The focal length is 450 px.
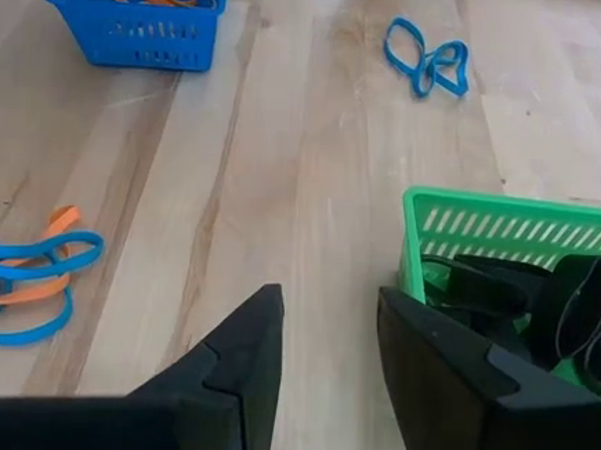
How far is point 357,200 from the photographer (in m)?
0.285

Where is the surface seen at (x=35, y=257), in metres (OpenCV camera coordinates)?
(-0.140, 0.017, 0.231)

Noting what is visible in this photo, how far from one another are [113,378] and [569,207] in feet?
0.781

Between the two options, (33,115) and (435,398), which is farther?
(33,115)

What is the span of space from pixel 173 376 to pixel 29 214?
0.769 feet

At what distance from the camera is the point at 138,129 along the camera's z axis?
0.977 feet

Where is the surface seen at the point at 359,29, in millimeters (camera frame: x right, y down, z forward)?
(52, -173, 397)

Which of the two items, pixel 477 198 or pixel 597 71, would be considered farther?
pixel 597 71

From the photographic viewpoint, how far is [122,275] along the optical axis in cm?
23.6

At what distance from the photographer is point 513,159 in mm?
326

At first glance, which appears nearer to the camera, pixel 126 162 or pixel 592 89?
pixel 126 162

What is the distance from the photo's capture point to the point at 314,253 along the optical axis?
259 millimetres

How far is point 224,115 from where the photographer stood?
0.315 meters

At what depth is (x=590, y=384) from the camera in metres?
0.211

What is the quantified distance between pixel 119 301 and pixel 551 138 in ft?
1.067

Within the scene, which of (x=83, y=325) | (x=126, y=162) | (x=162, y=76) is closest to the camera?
(x=83, y=325)

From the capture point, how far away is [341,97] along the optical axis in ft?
1.119

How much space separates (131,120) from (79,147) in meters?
0.039

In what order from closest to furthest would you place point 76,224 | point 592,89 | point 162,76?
point 76,224, point 162,76, point 592,89

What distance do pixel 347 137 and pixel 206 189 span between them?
10.8cm

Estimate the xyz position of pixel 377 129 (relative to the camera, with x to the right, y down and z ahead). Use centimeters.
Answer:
(5.6, -6.9, 32.6)

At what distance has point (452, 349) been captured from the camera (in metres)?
0.073

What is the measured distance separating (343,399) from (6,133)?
10.34 inches
